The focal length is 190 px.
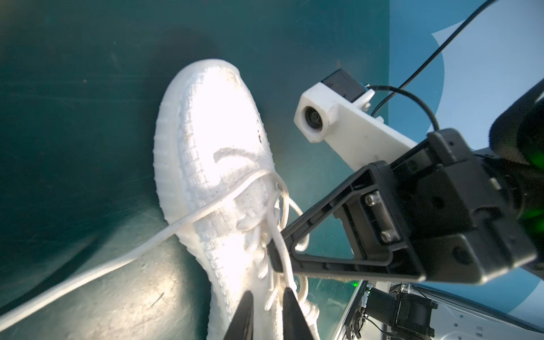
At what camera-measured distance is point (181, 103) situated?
100 mm

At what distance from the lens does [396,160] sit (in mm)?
122

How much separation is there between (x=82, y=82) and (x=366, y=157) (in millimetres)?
175

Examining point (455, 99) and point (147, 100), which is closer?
point (147, 100)

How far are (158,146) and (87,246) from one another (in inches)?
2.40

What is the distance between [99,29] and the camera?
96 mm

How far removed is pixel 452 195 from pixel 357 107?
84mm

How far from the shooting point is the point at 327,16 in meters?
0.243

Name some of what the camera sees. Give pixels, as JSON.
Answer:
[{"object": "lace strand", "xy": [286, 272]}]

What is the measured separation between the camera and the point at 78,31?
0.297 feet

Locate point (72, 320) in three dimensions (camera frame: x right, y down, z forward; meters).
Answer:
(-0.102, 0.065, 0.099)

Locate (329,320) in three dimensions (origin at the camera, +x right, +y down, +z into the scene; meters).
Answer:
(0.111, 0.228, 0.345)

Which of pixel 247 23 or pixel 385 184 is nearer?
pixel 385 184

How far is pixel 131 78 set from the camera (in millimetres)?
106

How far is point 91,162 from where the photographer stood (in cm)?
9.8

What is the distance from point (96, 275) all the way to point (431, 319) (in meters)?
0.587

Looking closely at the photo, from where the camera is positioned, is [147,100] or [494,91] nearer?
[147,100]

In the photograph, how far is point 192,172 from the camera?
0.341 ft
